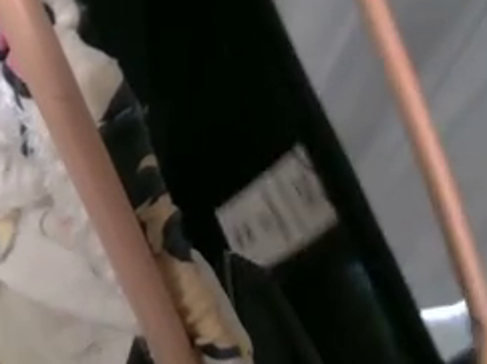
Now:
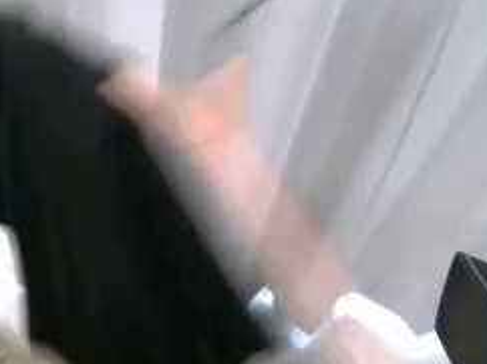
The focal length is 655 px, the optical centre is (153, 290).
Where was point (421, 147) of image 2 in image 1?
[459, 89]
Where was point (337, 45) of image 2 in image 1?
out of view
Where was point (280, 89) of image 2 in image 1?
[320, 8]
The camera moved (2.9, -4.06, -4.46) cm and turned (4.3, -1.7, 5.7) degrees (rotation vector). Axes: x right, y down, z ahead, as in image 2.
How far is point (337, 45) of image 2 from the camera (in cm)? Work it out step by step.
Same point in image 1: out of view, so can't triangulate
Estimated depth ≈ 79.0 cm
